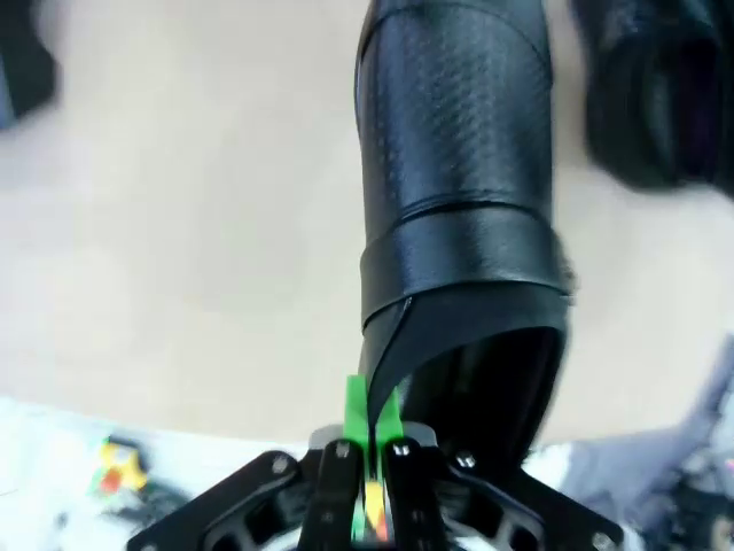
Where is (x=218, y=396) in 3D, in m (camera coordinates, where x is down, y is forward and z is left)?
(0.111, 0.387, 0.148)

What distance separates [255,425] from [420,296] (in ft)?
1.134

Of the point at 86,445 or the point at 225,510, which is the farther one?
the point at 86,445

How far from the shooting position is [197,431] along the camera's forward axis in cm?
41.4

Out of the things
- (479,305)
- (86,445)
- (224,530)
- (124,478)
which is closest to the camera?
(224,530)

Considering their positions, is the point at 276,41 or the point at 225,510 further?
the point at 276,41

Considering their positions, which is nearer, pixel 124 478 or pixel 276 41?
pixel 276 41

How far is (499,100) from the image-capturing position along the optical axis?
0.393 ft

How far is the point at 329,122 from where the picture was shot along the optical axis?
0.887ft

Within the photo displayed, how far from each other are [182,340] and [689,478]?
273.3cm

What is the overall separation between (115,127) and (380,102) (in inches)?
10.10

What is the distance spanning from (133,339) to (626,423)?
536mm

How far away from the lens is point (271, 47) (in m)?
0.247

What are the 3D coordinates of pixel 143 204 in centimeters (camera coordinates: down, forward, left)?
(-6.5, 30.2, 18.2)

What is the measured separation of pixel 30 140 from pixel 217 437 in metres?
0.363

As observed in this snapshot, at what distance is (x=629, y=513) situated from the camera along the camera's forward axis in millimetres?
1966

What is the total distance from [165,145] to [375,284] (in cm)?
24.2

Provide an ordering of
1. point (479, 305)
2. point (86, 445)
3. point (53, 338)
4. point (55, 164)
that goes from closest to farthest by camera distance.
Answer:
point (479, 305) → point (55, 164) → point (53, 338) → point (86, 445)

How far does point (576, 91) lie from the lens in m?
0.248

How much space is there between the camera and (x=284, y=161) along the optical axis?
28.4 centimetres

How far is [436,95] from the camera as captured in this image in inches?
4.79

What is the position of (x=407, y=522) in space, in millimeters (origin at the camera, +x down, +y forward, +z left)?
(54, 84, -9)

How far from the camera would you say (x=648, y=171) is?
0.200 m
